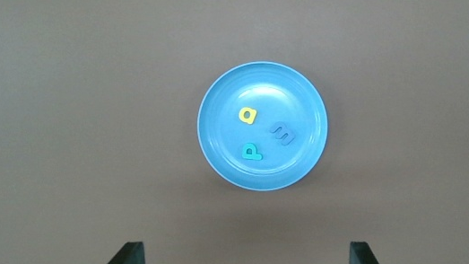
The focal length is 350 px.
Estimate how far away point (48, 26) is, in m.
0.553
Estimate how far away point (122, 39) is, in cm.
55.2
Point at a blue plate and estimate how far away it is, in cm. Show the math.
Pixel: (262, 118)
Edge pixels: (197, 126), (326, 126)
Span in the image = 326 - 197 = 129 px
True span ~ 19.8 cm
Depth = focal length * true span / span in the image = 350 * 19.8 / 129 = 53.7 cm
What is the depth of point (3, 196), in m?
0.574
